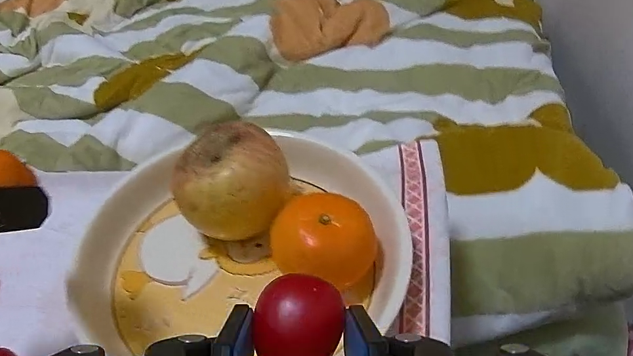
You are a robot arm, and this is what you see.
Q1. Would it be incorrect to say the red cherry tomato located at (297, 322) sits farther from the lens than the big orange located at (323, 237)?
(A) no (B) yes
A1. B

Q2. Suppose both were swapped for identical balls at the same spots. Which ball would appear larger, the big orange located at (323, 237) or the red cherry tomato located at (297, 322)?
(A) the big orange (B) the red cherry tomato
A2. B

